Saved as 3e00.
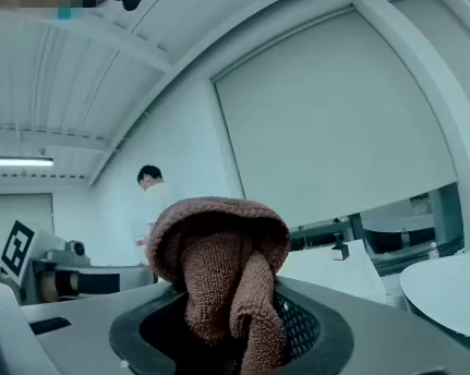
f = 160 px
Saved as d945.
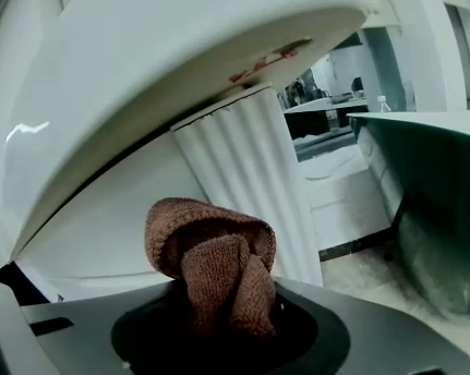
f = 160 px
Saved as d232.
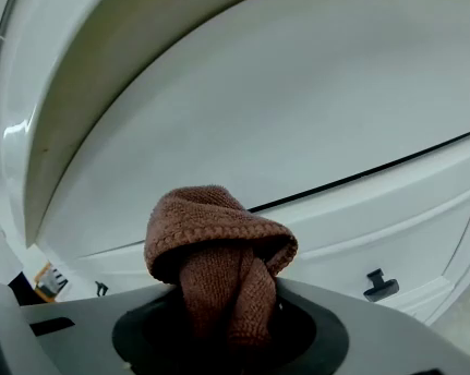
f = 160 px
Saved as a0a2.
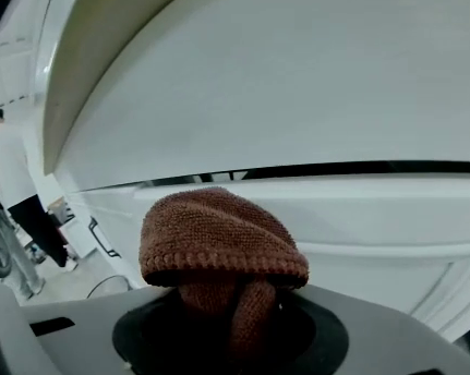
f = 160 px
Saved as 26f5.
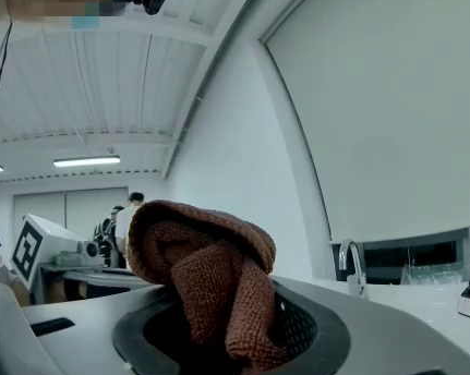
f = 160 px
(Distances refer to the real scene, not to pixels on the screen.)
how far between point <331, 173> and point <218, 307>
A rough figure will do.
around 0.9m
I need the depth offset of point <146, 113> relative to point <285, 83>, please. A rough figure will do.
around 1.1m
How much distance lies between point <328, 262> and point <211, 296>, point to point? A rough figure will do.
around 1.0m
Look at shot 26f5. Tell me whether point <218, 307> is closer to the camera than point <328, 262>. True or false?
true
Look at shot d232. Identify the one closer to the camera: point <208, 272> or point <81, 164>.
point <208, 272>
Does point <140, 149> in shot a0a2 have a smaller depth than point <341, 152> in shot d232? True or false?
false
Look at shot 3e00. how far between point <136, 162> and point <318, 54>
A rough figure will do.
around 2.4m
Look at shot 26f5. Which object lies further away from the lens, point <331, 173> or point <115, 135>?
point <115, 135>
